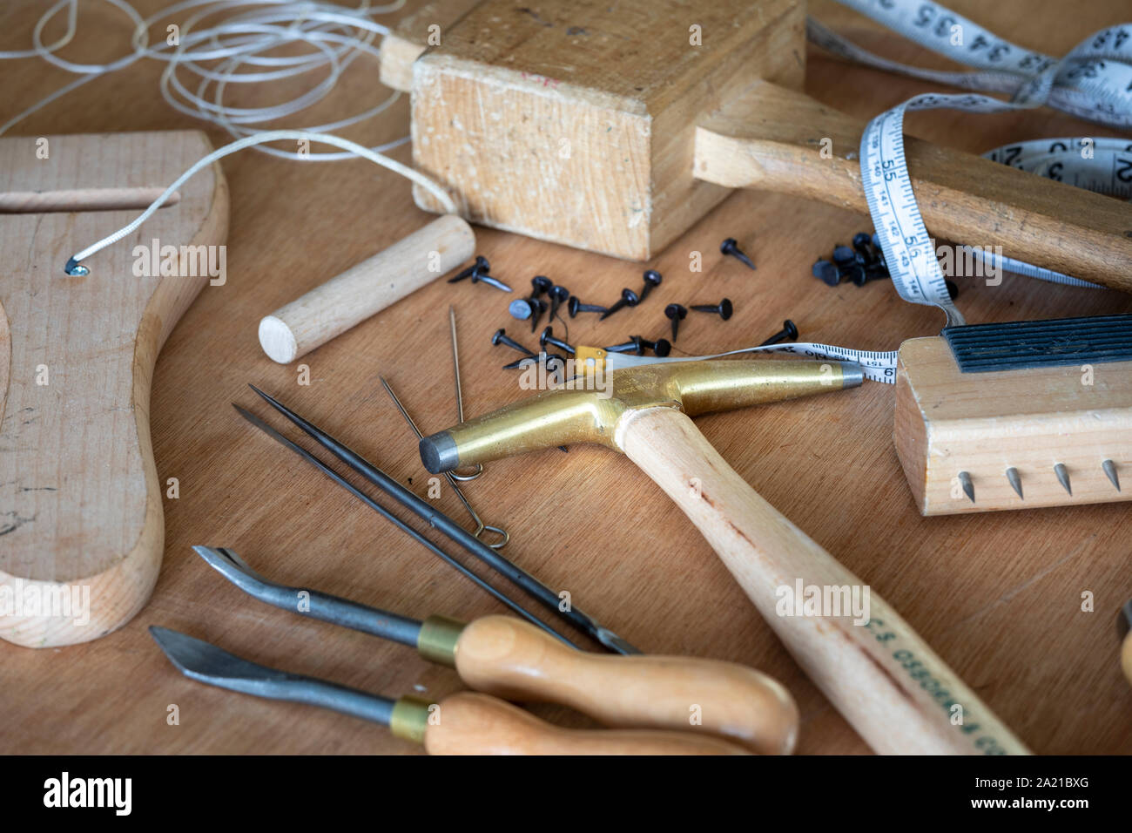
**Determine whether the brass hammer head at (623, 396) is positioned at a distance of less than 20 cm from the camera. Return JSON.**
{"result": false}

**Could you estimate how far the wooden dowel is from the camera? Measure in cm. Return JSON.**
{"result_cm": 58.2}

**What's the range from the camera to the long straight needle at (455, 534)? Measure in cm. Return JSON.**
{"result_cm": 50.5}

**Report the depth value at the wooden tack hammer at (751, 535). Measure in cm. Return JSON.**
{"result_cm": 47.9}

**How far does the camera sit from the surface at (266, 162)? Measure in cm. Return JSON.**
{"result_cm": 66.6}

**Depth to the surface at (892, 673), please. Measure in cm. Return JSON.**
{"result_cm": 44.2}

